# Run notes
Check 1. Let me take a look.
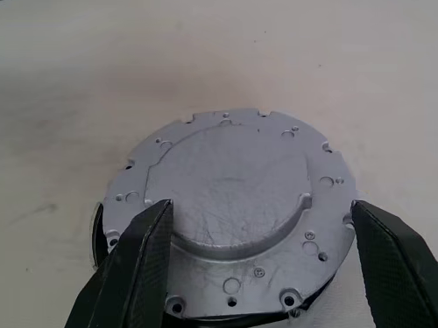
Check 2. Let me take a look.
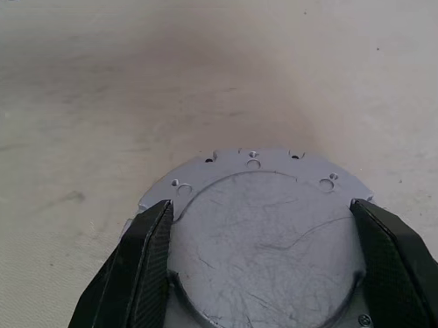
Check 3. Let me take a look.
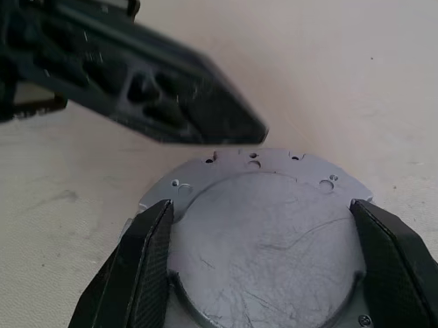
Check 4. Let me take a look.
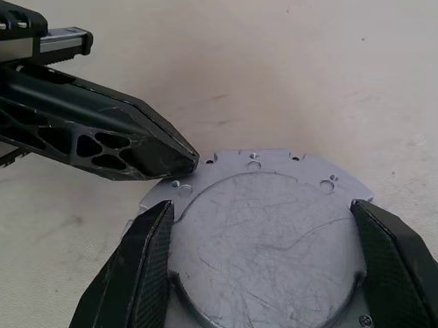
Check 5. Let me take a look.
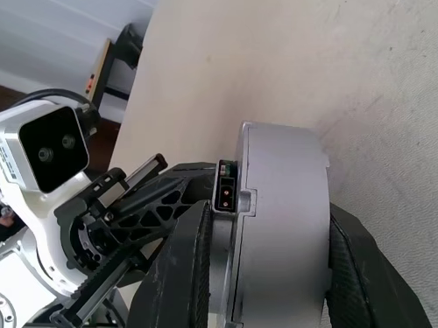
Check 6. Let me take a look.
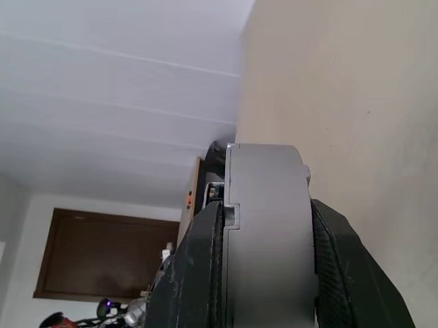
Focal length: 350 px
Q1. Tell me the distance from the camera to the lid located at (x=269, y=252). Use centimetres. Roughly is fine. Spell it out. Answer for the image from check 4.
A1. Nine centimetres

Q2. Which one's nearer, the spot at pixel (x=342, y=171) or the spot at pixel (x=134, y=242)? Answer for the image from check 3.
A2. The spot at pixel (x=134, y=242)

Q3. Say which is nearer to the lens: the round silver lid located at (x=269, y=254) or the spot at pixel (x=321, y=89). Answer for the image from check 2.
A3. The round silver lid located at (x=269, y=254)

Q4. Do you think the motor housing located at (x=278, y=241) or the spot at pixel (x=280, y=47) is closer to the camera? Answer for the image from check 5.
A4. The motor housing located at (x=278, y=241)

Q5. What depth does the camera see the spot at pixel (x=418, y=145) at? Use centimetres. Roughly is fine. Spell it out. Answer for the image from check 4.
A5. Fourteen centimetres

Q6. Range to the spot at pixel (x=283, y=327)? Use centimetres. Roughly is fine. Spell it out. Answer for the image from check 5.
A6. Eight centimetres

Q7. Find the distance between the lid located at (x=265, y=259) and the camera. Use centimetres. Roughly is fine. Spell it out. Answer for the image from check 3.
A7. Nine centimetres

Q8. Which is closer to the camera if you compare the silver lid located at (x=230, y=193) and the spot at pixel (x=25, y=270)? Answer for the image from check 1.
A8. The silver lid located at (x=230, y=193)

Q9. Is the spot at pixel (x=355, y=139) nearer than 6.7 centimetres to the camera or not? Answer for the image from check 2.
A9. No

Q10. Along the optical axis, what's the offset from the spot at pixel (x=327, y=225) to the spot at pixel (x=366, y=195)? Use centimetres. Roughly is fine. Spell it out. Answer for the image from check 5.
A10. Four centimetres

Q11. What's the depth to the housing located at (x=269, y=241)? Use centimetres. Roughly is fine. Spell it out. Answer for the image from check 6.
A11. Eight centimetres

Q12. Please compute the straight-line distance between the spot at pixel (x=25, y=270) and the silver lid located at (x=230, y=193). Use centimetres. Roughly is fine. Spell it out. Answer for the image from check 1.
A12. Nine centimetres

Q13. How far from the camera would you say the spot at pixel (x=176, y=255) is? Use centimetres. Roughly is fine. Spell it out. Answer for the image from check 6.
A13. Seven centimetres

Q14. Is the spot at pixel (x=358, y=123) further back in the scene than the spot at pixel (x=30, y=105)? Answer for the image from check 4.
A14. Yes

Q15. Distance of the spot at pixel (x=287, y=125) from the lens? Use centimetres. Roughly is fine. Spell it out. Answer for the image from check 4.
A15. Sixteen centimetres

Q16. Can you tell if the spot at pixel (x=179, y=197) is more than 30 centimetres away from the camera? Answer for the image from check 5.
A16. No

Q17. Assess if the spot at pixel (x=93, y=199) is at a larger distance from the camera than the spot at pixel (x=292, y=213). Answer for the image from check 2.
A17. Yes

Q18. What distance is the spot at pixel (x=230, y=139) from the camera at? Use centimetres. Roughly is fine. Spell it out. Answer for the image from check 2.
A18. Sixteen centimetres

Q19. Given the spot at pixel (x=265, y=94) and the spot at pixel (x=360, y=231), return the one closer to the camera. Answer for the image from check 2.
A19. The spot at pixel (x=360, y=231)

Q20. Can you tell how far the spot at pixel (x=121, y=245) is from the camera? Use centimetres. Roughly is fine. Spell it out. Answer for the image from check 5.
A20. Seventeen centimetres

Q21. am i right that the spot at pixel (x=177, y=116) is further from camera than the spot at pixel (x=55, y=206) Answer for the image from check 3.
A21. No

